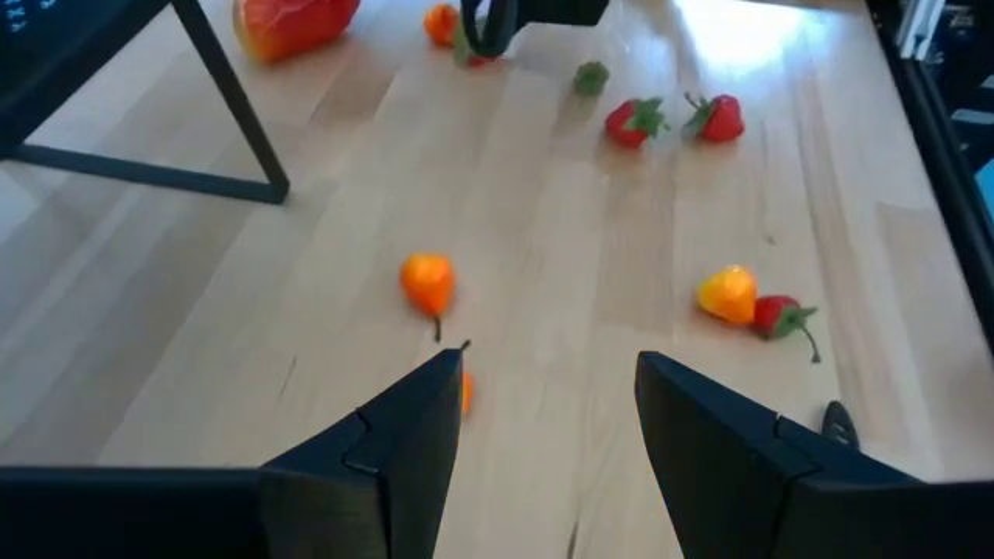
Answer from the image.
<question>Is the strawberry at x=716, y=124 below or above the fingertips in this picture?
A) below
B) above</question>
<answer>B</answer>
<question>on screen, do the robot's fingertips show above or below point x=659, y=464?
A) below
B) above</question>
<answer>B</answer>
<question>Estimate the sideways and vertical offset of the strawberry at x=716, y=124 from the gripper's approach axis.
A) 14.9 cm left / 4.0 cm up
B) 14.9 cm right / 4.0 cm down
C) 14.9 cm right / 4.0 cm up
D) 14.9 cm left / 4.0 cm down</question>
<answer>C</answer>
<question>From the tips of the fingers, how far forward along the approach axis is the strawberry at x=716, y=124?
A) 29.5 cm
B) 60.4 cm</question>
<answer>A</answer>
